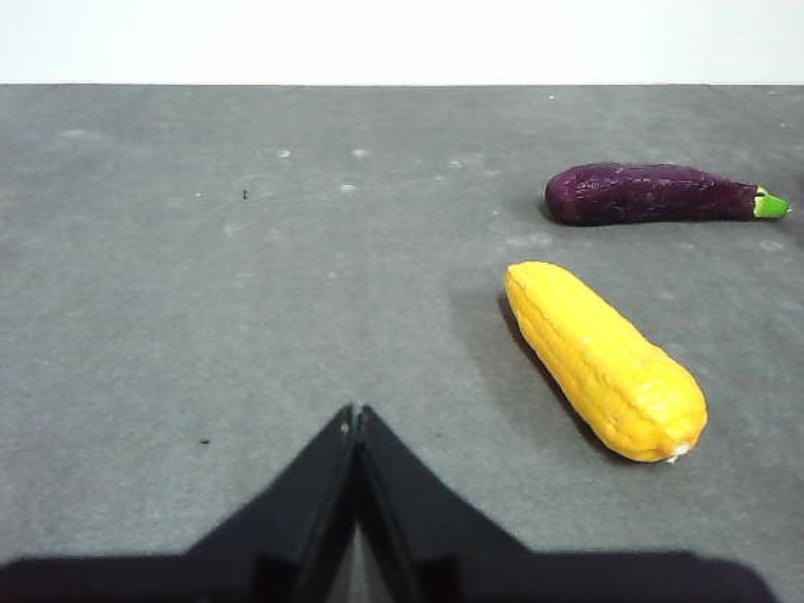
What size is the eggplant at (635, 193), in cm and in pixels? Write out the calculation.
Real size ≈ 15.5 cm
Endpoints: (546, 193), (768, 193)
Size in the image = 768 − 546 = 222 px
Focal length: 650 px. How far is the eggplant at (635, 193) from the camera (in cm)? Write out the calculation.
Depth = focal length × real size ÷ size in the image = 650 × 15.5 ÷ 222 = 45.4 cm
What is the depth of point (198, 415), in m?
0.287
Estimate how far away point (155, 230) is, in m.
0.429
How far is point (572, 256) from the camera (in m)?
0.418
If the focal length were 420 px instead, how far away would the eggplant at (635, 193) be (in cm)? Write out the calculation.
Depth = focal length × real size ÷ size in the image = 420 × 15.5 ÷ 222 = 29.3 cm
